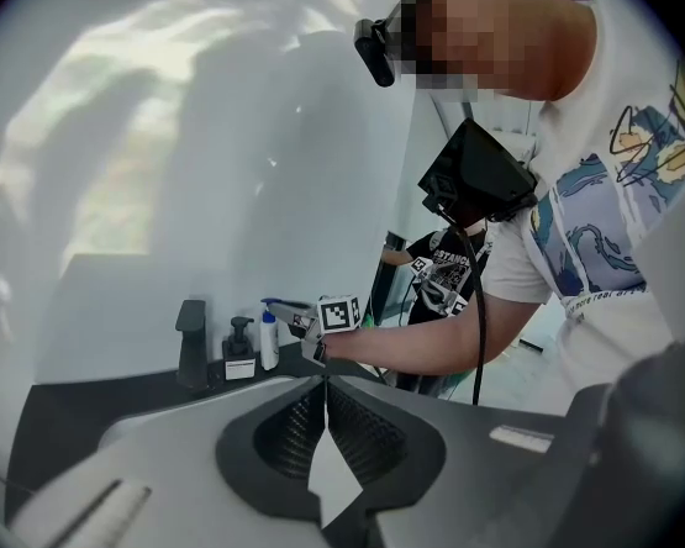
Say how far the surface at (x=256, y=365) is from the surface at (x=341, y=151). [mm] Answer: around 641 mm
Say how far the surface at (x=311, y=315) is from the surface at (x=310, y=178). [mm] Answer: around 344 mm
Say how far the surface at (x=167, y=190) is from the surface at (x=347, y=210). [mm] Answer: around 482 mm
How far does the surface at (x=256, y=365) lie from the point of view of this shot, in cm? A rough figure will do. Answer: around 41 cm
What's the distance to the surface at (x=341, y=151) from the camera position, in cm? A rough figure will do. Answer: around 50 cm
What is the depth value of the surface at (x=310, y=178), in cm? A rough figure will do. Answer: around 45 cm
